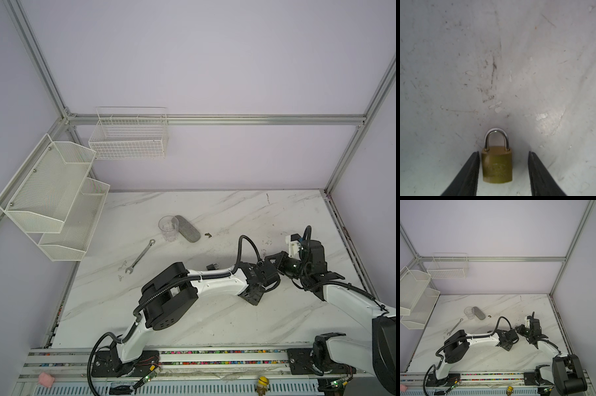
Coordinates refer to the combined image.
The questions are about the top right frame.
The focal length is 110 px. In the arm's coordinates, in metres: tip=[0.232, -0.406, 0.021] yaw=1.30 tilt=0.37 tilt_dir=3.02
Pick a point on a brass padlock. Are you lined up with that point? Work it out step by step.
Brass padlock: at (497, 163)
Spot straight below the gripper: (504, 160)
Offset right in the picture: about -0.005 m
Offset up in the picture: about 0.002 m
Picture right, in the arm's axes = (cos(yaw), sin(yaw)) = (cos(1.30), sin(1.30)) = (0.267, 0.964)
Picture up, in the arm's axes = (-sin(yaw), cos(yaw)) = (-0.964, 0.267)
Move = offset right * picture right + offset up * picture up = -0.005 * (0.267, 0.964) + 0.002 * (-0.964, 0.267) = (-0.003, -0.004) m
Target = tip + move = (0.232, -0.406) + (-0.003, -0.004) = (0.229, -0.410) m
Distance to move = sqrt((-0.003)^2 + (-0.004)^2) = 0.005 m
Lined up (within 0.02 m)? 0.005 < 0.02, so yes
